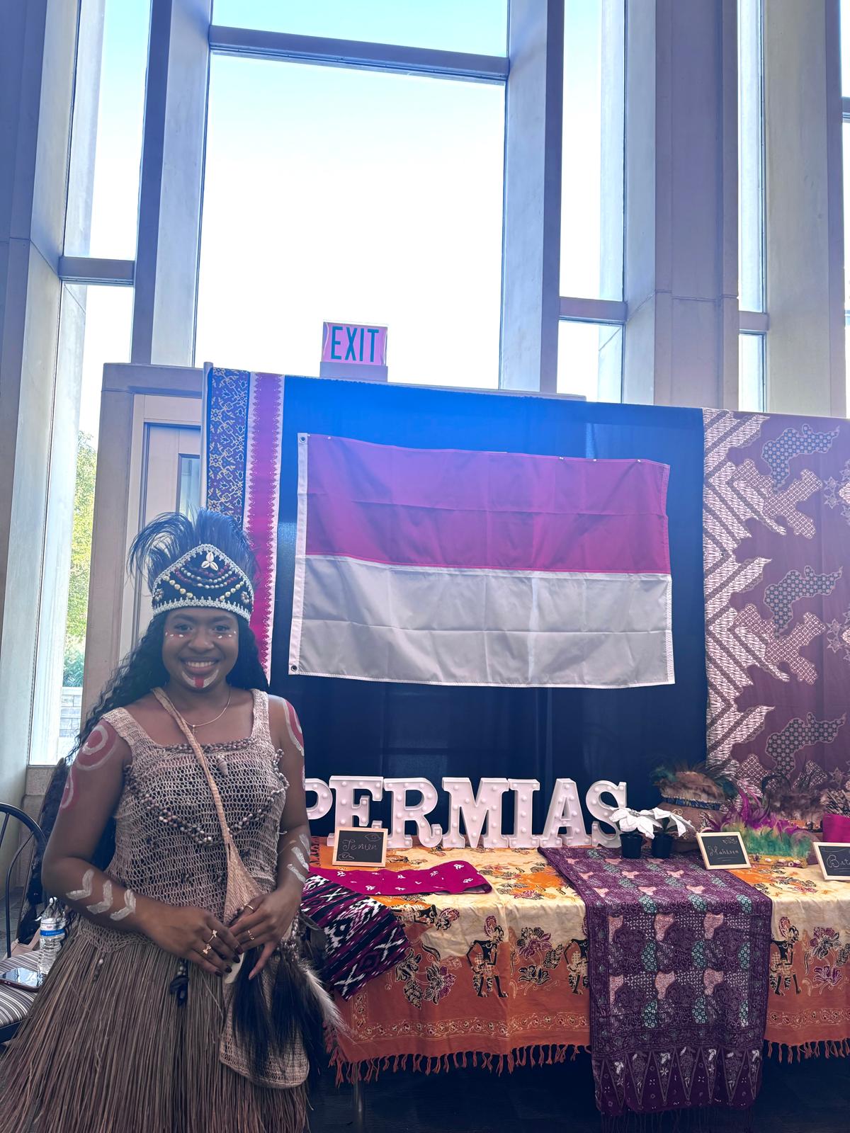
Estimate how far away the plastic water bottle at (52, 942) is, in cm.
245.7
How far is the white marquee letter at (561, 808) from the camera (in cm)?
307.6
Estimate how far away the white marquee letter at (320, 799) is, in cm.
296.5
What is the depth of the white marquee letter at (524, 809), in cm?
306.1
